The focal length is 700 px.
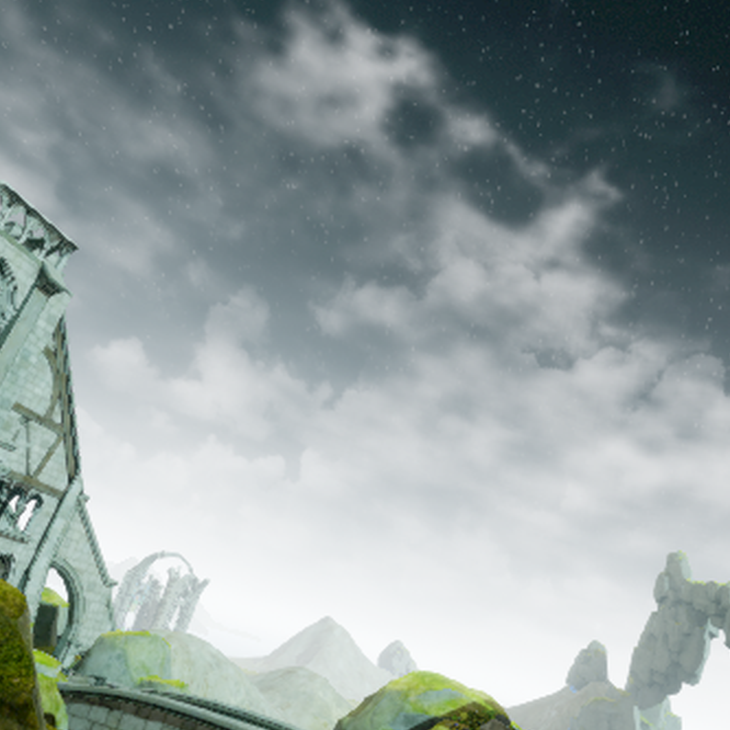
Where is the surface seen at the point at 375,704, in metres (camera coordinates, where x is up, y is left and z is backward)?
(-13.05, -0.61, -26.80)

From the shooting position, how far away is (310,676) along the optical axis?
71.3 m

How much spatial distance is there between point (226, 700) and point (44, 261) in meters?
47.8

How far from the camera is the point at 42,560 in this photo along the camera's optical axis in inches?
1216

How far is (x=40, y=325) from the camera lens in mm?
28591

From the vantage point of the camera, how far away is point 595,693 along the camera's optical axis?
7669 centimetres

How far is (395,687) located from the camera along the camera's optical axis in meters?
27.4

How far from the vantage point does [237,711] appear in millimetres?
24385

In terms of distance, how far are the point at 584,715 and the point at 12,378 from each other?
6743 cm

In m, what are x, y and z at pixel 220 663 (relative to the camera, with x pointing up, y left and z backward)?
(-26.10, 12.07, -62.70)

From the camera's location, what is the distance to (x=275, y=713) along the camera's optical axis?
6265cm

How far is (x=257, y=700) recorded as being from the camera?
204 feet

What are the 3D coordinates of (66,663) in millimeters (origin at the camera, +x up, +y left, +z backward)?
(-13421, 13034, -33040)

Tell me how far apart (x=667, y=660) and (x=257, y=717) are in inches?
2528

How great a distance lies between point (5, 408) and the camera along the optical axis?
27761 mm
